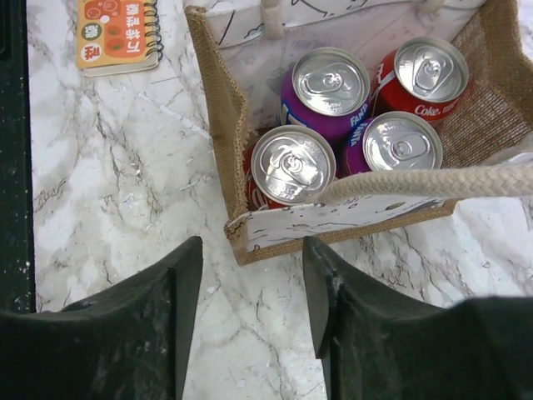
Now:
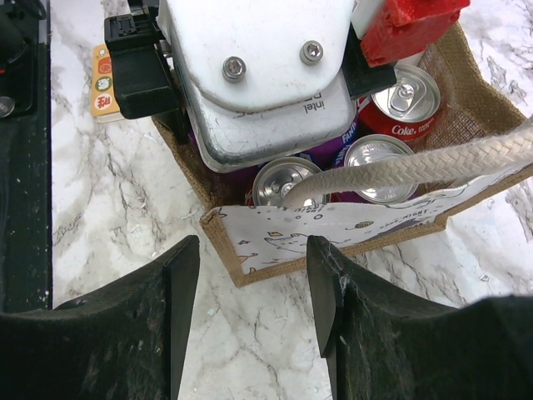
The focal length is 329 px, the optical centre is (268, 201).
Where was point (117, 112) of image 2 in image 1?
[107, 65]
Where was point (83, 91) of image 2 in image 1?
[67, 38]
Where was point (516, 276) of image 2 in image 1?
[516, 263]
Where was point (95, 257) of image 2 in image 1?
[83, 226]
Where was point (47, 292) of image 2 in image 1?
[28, 263]
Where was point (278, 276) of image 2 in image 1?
[283, 255]
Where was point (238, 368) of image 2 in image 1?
[239, 348]
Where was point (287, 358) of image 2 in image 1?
[289, 339]
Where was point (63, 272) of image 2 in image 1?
[47, 241]
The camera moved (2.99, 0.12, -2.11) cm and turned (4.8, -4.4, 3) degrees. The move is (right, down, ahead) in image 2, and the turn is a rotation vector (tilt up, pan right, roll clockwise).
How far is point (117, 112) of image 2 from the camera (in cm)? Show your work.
Match in image 1: (107, 65)
Lens distortion: small
Without the rotation = (107, 65) rotated by (-4.8, 4.4, -3) degrees = (136, 108)
Shift in x = 136 - 117 = 19 px
Pixels from centre = 136 - 268 = -132 px
Depth = (focal length * move right - pixels from centre * move ahead) / shift = (329 * 2.99 - (-132) * (-2.11)) / 19 = (983.71 - 278.52) / 19 = 705.19 / 19 = 37.1 cm
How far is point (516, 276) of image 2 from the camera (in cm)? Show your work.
Match in image 1: (516, 263)
Lens distortion: small
Without the rotation = (516, 263) rotated by (-4.8, 4.4, -3) degrees = (567, 282)
Shift in x = 567 - 516 = 51 px
Pixels from centre = 567 - 268 = 299 px
Depth = (focal length * move right - pixels from centre * move ahead) / shift = (329 * 2.99 - 299 * (-2.11)) / 51 = (983.71 - (-630.89)) / 51 = 1614.6 / 51 = 31.7 cm
